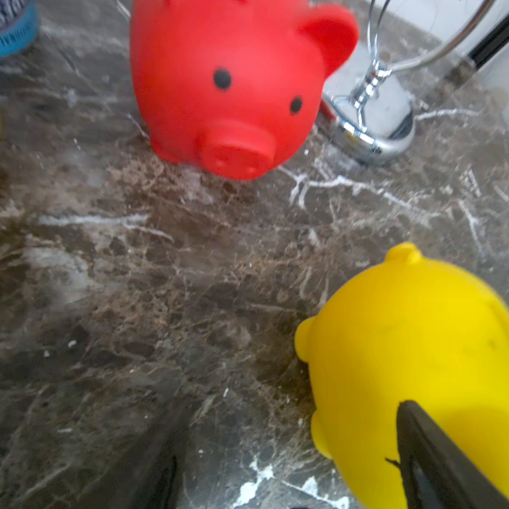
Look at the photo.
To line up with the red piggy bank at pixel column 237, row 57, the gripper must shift left.
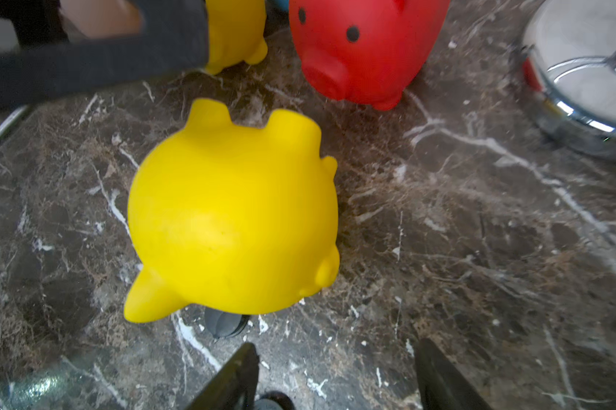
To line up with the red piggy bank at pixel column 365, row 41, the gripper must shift right.
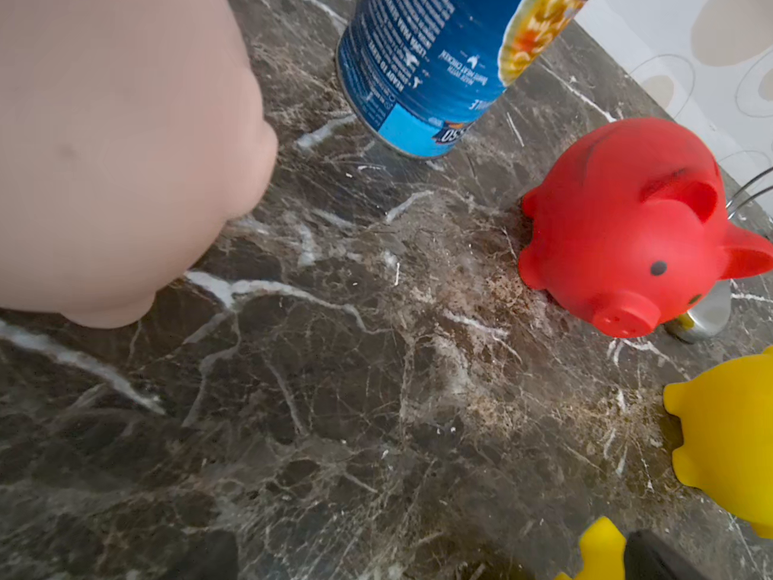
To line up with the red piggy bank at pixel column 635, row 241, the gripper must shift right.
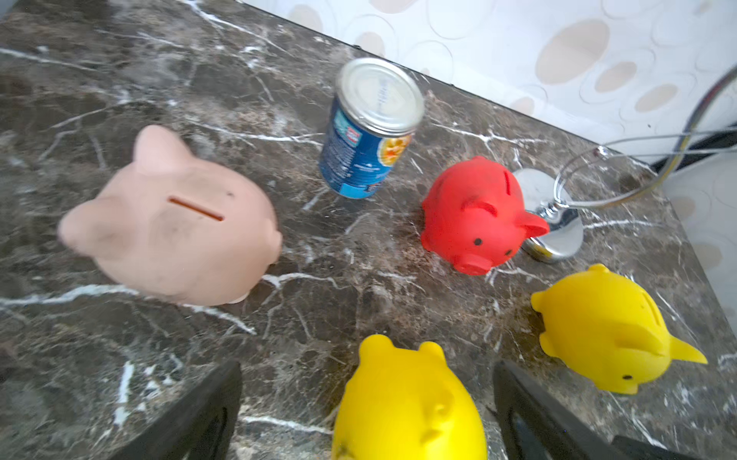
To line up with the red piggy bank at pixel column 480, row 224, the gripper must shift right.
